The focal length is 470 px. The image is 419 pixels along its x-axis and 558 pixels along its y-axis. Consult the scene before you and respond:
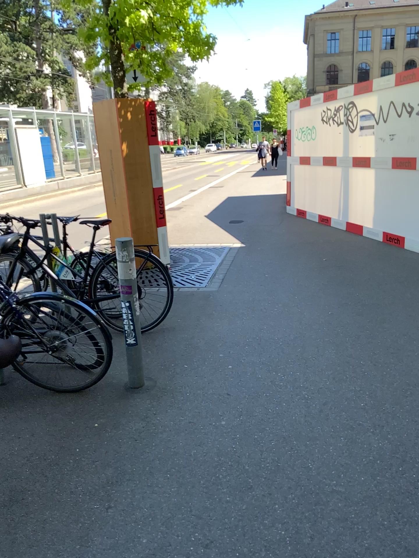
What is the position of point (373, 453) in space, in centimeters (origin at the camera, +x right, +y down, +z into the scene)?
(76, 82, 217)

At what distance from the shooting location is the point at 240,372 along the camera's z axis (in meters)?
3.03

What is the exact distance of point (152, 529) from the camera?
1823 mm

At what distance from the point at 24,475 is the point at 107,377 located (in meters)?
0.96

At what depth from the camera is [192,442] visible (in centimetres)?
235

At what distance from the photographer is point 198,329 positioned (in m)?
3.80

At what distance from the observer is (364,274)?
492 cm

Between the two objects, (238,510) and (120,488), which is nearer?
(238,510)

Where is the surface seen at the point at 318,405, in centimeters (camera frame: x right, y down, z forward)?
(60, 71, 258)

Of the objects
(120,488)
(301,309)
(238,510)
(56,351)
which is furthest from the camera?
(301,309)

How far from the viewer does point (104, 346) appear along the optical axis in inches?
112

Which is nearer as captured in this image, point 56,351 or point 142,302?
point 56,351

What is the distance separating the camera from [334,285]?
4621 millimetres

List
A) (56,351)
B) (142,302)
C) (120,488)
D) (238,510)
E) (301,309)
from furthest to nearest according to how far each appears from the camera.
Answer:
(142,302) > (301,309) > (56,351) > (120,488) > (238,510)

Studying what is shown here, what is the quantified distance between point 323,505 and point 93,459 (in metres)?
1.09

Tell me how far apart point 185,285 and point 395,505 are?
3.39 meters

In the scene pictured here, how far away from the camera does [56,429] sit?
2.55 metres

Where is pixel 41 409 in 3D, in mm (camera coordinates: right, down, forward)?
(-1002, 787, 2762)

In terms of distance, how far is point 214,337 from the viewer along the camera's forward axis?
3607 mm

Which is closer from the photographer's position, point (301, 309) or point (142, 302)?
point (301, 309)

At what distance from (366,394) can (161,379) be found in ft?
4.14

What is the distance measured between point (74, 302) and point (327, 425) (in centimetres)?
158

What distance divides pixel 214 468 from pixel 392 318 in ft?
7.29
